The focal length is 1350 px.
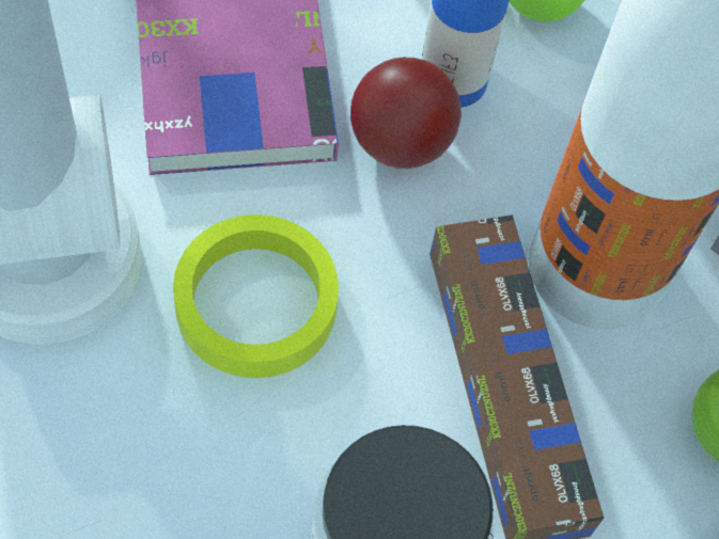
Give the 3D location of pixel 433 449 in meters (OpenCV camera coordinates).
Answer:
(0.035, 0.085, 0.638)

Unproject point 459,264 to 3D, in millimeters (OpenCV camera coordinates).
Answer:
(59, -3, 803)

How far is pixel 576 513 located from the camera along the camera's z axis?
736mm

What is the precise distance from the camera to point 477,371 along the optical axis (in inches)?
30.38

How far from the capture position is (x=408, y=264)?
843mm

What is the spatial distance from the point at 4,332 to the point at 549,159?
36.2 cm

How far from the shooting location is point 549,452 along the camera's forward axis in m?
0.752

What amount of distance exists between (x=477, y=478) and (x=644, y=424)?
20.5 centimetres

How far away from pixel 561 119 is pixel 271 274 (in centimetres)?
22.5

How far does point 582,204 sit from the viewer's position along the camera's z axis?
73.6 centimetres

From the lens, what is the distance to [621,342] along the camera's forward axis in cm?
82.8

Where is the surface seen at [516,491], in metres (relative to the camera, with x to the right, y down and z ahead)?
(0.086, 0.121, 0.740)

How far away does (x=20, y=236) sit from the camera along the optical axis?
71.4 cm

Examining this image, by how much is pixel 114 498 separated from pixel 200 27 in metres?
0.319

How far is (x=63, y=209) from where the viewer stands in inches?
27.90

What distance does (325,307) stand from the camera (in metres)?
0.798
